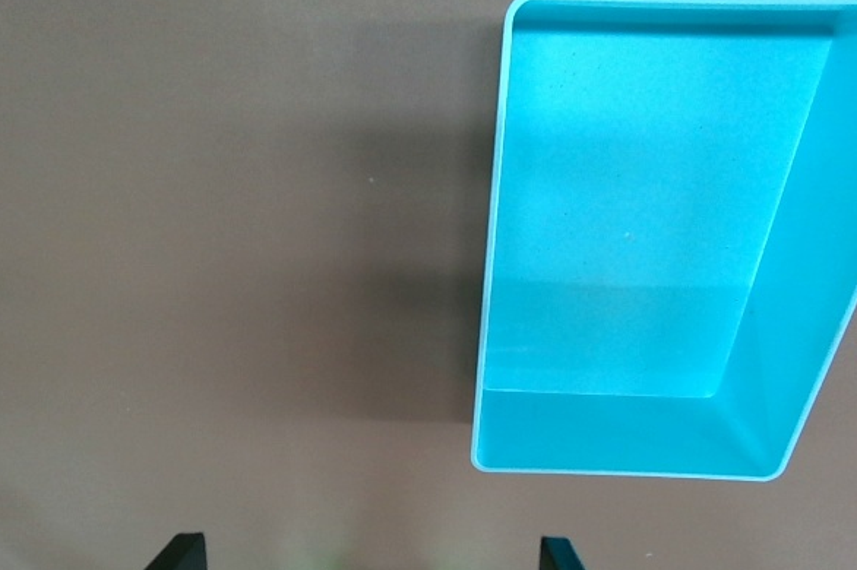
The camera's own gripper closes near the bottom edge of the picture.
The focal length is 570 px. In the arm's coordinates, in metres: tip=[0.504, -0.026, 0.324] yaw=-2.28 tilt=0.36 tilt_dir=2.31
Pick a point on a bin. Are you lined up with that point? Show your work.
Bin: at (489, 285)
Spot straight below the gripper: (414, 235)
Gap right in the image ≈ 0.051 m
Gap up in the image ≈ -0.006 m
Image right, in the arm's axes = (cos(yaw), sin(yaw)) = (cos(-2.28), sin(-2.28)) = (-0.651, -0.759)
Image up, in the arm's axes = (-sin(yaw), cos(yaw)) = (0.759, -0.651)
Move = gap right × image right + gap up × image up = 0.051 × (-0.651, -0.759) + (-0.006) × (0.759, -0.651) = (-0.038, -0.035) m
New position = tip + move = (0.504, -0.026) + (-0.038, -0.035) = (0.466, -0.061) m
Length of the move = √((-0.038)² + (-0.035)²) = 0.052 m
Lined up (within 0.02 m)? 0.052 ≥ 0.02, so no
